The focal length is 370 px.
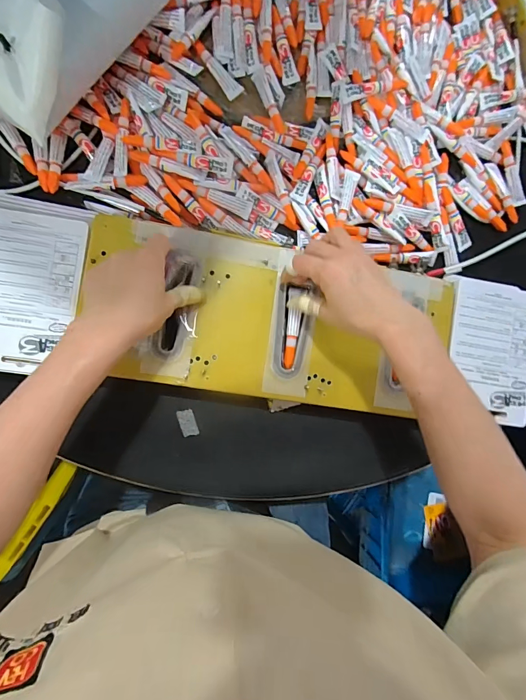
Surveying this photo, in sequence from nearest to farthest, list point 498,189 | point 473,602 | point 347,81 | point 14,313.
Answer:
point 473,602
point 14,313
point 347,81
point 498,189

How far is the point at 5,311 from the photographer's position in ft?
1.261

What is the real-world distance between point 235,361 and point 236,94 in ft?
1.035

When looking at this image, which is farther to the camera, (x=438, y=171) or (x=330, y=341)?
(x=438, y=171)

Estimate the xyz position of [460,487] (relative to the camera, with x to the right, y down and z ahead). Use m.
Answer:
(0.169, 0.118, 0.318)

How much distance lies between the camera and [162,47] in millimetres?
430

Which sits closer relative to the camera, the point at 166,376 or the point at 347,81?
the point at 166,376

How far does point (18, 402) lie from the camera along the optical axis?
0.897ft

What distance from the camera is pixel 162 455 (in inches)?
16.72

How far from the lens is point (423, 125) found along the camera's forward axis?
46.4 centimetres

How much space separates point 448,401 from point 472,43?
1.641 ft

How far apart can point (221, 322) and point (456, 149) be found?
0.374m

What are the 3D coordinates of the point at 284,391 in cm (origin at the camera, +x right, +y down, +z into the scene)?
(2.3, 4.6, 40.9)

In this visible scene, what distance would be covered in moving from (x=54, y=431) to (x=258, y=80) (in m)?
0.453

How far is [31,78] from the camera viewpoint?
1.118 ft

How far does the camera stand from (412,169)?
457 mm

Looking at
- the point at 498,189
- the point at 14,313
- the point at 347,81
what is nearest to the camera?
the point at 14,313

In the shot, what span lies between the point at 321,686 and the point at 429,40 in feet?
2.144

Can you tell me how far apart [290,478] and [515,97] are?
22.89 inches

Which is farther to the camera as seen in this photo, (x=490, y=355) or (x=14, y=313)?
(x=490, y=355)

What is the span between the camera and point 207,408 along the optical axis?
43.8cm

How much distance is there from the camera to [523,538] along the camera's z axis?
0.283 meters

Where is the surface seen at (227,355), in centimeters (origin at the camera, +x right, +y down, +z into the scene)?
(-3.9, 0.6, 40.6)
